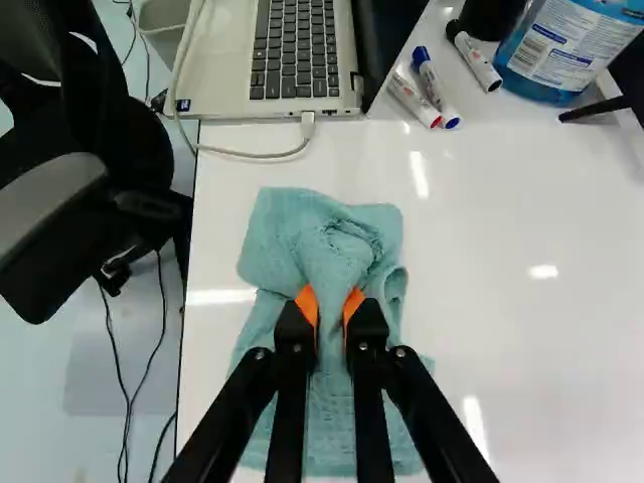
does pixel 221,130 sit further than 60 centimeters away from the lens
no
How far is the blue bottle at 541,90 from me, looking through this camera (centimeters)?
Approximately 27.2 centimeters.
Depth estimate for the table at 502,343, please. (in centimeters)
I'd say 20.3 centimeters.
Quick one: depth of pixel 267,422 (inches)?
I'd estimate 6.1 inches.
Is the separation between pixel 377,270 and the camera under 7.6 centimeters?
no
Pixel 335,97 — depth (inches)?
About 10.6 inches from the camera.
